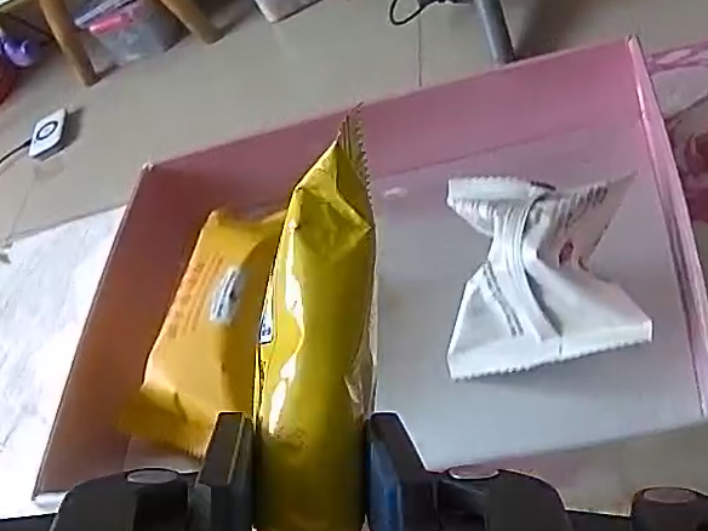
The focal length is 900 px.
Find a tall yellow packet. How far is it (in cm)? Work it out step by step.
Pixel: (318, 324)
Opposite edges: (257, 361), (372, 367)
Size in the image = √((372 - 257)² + (367 - 361)²) = 115 px
Real size ≈ 1.6 cm
Distance = focal length · real size / size in the image = 900 · 1.6 / 115 = 12.5 cm
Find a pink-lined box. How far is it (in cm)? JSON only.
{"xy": [587, 100], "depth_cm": 39.1}
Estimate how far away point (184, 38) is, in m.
1.368
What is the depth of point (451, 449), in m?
0.316
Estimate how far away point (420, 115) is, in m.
0.412
